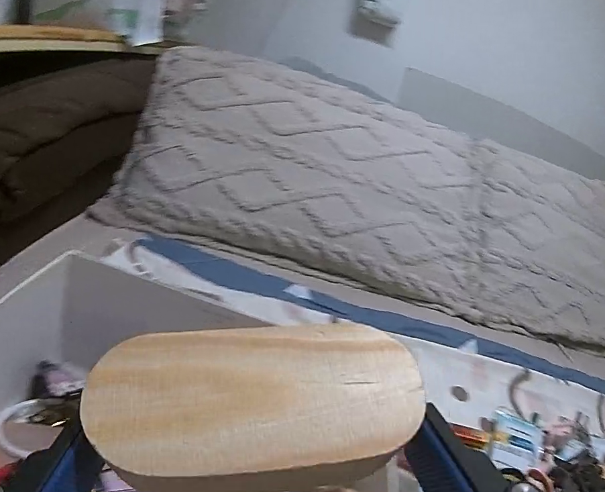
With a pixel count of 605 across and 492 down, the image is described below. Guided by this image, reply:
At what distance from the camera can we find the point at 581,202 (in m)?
0.757

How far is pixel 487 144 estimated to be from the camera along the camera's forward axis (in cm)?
83.5

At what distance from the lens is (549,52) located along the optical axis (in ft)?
3.265

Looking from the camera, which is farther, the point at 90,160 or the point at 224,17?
the point at 224,17

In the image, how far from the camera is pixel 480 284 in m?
0.724

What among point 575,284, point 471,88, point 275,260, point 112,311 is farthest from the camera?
point 471,88

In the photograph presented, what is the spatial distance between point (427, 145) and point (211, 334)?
2.382 feet

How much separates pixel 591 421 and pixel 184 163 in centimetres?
73.6

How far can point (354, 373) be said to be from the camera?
97mm

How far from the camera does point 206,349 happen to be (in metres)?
0.097

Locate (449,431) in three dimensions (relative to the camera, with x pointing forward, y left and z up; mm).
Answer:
(89, -37, -43)

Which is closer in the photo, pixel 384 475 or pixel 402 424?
pixel 402 424

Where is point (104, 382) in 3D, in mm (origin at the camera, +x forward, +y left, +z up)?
(87, 47, -32)

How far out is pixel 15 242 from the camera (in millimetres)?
439

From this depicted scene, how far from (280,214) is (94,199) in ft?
1.012

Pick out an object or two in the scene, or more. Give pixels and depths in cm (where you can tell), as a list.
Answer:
- brown folded quilt (9, 160): 37.1 cm
- white ring (9, 428)

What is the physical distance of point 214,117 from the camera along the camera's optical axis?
0.664 meters

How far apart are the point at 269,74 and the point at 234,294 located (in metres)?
0.444
